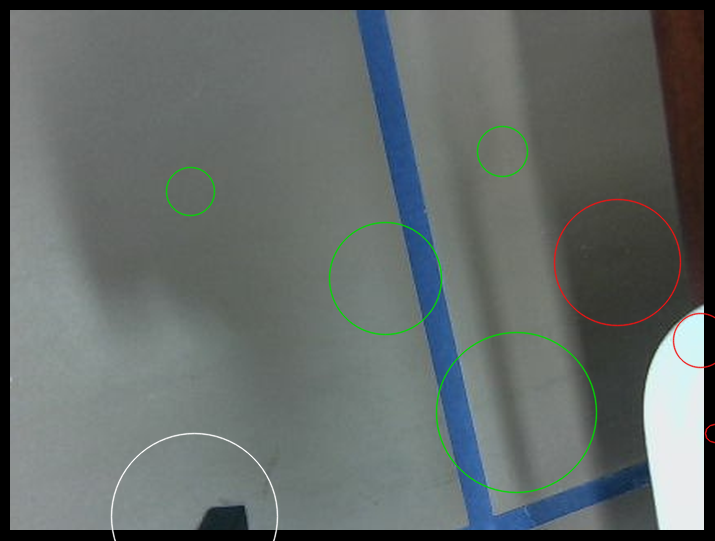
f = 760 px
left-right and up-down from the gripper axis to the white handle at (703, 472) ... 37 millimeters to the right / 22 millimeters up.
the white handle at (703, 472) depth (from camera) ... 130 millimeters.
